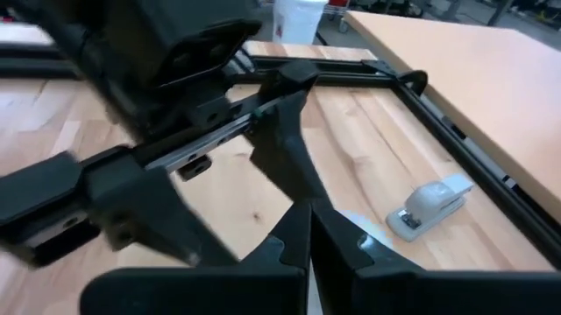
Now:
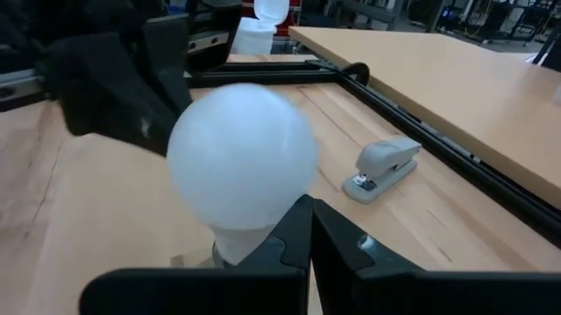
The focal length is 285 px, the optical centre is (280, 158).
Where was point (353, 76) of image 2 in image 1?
[409, 84]
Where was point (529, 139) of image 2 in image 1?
out of view
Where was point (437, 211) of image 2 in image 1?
[479, 258]
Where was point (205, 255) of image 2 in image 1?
hidden
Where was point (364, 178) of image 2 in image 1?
[409, 212]
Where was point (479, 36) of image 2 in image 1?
[557, 21]
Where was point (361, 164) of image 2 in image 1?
[411, 204]
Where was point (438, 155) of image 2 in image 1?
[489, 192]
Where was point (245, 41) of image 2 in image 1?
[296, 12]
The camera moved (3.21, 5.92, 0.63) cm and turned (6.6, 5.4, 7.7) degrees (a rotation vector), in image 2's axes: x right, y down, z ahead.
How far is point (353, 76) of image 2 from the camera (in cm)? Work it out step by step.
In image 1: (409, 84)
Lens distortion: small
Corrected for the turn = (409, 84) rotated by (-6.6, -5.4, -7.7) degrees = (367, 106)
Disparity in y = 106 - 76 = 30 px
Pixels from centre = 106 - 158 = -52 px
Depth = (focal length * move down - pixels from centre * move ahead) / disparity = (285 * 5.92 - (-52) * 0.63) / 30 = (1687.2 - (-32.76)) / 30 = 1719.96 / 30 = 57.3 cm
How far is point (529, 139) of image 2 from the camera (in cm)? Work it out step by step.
In image 1: out of view, so can't triangulate
Estimated depth: about 44.2 cm
